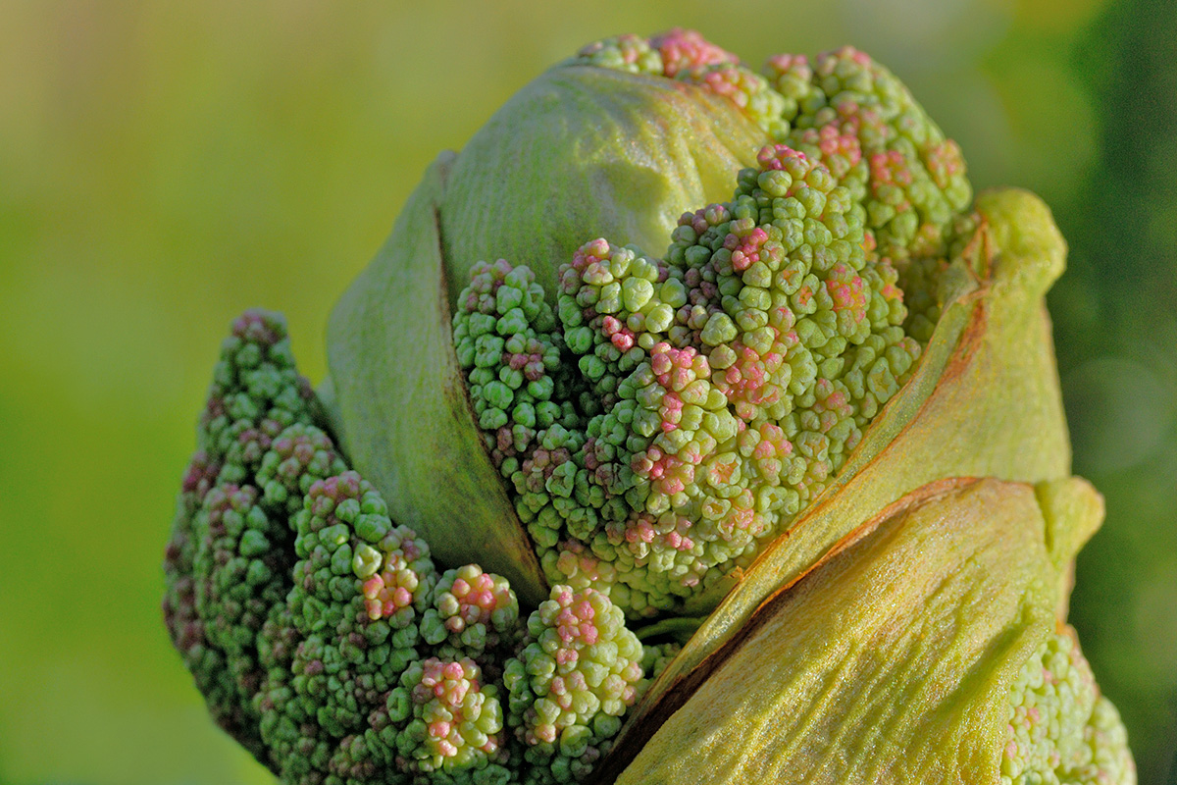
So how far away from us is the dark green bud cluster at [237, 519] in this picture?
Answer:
Around 109 mm
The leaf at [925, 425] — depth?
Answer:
Around 103 mm
